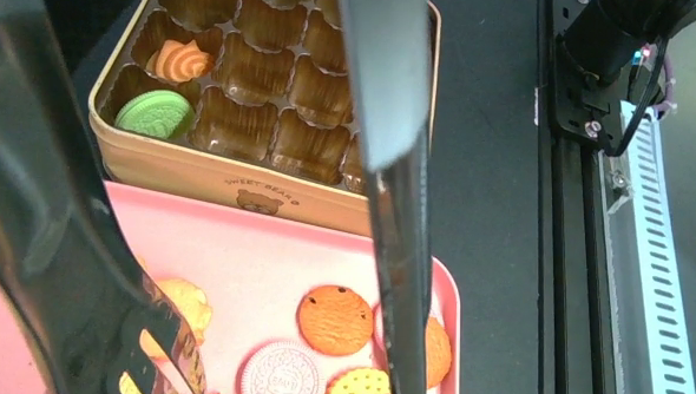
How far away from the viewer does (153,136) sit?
271 millimetres

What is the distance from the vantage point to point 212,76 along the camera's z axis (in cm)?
31.0

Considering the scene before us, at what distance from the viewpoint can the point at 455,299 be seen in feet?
1.021

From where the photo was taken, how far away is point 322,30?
1.160ft

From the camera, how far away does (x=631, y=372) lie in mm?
330

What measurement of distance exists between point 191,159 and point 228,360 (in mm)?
107

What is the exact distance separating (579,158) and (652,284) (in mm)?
118

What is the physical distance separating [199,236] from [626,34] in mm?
371

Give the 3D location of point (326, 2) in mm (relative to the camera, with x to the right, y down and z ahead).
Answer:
(-14, -135, 368)

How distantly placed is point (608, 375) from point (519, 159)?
17.4cm

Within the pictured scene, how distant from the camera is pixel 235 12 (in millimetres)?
338

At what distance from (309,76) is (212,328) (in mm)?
164

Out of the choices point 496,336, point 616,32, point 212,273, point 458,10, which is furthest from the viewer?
point 458,10

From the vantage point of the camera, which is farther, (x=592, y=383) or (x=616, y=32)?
(x=616, y=32)

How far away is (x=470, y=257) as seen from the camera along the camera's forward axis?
346mm

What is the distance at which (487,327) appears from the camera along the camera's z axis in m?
0.323

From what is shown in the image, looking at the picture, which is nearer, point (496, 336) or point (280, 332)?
point (280, 332)

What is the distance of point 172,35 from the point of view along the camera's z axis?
0.324 m

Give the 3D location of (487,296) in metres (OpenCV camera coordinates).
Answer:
(0.094, 0.067, 0.334)

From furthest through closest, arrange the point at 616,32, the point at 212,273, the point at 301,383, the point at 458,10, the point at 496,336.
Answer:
the point at 458,10 → the point at 616,32 → the point at 496,336 → the point at 212,273 → the point at 301,383

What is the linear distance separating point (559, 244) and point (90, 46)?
1.142 feet

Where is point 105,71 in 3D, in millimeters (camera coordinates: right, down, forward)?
(-123, -64, 281)

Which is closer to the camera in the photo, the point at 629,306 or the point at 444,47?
the point at 629,306
